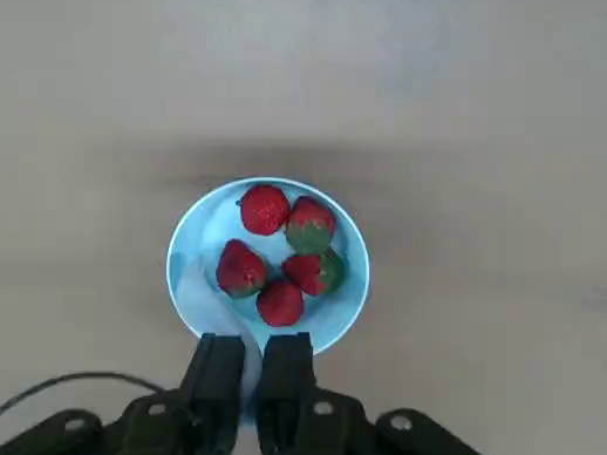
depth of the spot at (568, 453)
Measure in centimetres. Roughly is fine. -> The camera is 37 cm from the spot at (568, 453).
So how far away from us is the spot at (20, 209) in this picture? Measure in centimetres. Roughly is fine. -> I'd say 30 cm.
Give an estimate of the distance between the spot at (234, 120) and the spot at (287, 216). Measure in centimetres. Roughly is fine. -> approx 7 cm
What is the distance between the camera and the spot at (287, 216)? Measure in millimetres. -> Close to 278 mm.
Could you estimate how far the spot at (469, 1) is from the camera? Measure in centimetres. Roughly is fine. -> Estimated at 27 cm.
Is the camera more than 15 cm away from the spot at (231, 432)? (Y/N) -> N
